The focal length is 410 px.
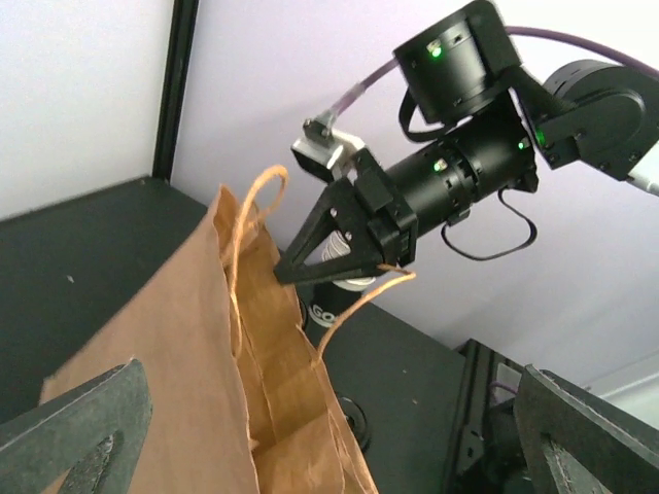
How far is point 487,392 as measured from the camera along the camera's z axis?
660 millimetres

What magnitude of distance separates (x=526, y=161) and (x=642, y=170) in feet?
0.220

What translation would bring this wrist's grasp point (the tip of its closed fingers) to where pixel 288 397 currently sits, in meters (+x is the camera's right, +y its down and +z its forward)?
(-0.027, 0.061, 0.160)

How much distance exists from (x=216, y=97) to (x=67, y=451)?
0.799m

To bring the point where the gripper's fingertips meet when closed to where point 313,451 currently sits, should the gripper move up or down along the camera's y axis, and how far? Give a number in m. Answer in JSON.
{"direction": "down", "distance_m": 0.077}

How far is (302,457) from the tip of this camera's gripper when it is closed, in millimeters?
149

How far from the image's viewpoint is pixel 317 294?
636 millimetres

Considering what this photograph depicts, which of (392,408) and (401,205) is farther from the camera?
(392,408)

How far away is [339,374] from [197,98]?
23.25 inches

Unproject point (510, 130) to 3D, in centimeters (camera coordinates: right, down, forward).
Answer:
(12.3, -8.2, 27.5)

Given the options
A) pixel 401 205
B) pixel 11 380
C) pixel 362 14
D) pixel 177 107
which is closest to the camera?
pixel 401 205

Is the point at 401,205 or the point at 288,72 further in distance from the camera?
the point at 288,72

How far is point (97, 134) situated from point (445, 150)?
2.151 ft

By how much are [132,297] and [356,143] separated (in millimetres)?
419

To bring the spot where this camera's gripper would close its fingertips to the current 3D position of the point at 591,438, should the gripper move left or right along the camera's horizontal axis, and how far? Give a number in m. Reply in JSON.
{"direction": "right", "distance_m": 0.044}

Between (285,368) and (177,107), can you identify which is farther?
(177,107)

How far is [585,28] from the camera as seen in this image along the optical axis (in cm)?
50.8

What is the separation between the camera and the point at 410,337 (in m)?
0.711

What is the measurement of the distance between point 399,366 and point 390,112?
41.2cm

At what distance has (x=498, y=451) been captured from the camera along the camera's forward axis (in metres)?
0.412

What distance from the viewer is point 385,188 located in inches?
10.05

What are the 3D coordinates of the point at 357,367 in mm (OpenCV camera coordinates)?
(41, 178, 607)

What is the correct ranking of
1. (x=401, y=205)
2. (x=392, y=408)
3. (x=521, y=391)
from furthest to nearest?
(x=392, y=408)
(x=401, y=205)
(x=521, y=391)

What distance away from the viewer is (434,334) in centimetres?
79.4

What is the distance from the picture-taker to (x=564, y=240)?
0.634 m

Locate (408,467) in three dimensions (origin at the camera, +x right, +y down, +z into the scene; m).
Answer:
(0.098, 0.274, 0.502)

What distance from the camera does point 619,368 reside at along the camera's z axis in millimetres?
681
